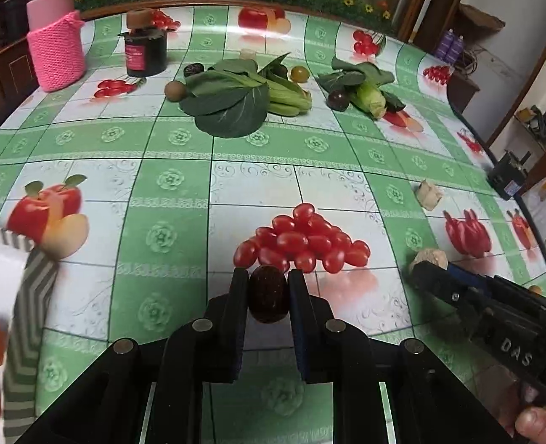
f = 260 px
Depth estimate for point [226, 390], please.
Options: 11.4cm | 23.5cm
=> 11.4cm
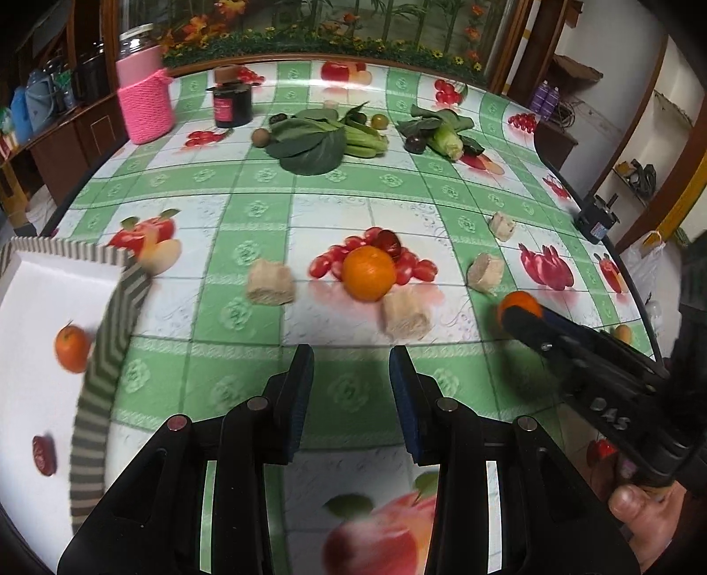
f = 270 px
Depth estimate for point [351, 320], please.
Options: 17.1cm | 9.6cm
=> 17.1cm
